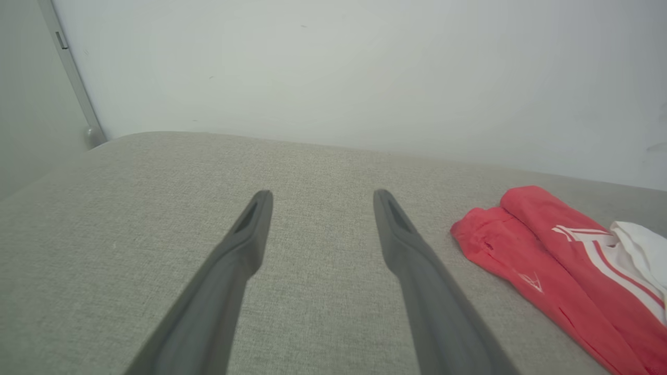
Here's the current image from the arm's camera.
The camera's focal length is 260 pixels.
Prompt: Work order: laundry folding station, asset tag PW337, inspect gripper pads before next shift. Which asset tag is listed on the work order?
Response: The asset tag listed is PW337.

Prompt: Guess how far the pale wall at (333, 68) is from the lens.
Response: About 0.55m

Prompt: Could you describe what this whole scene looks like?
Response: Two grey gripper fingers reach in from the bottom over a wide, grey, fabric-like surface. Red cloth with white details lies on the right, next to a bit of white material. A plain pale wall stands behind it all.

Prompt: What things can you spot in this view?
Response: I can see two gripper fingers, a grey textured surface, red and white cloth, and a pale wall.

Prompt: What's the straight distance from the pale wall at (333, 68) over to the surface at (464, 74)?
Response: About 0.28m

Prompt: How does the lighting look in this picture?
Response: Soft, even and slightly hazy.

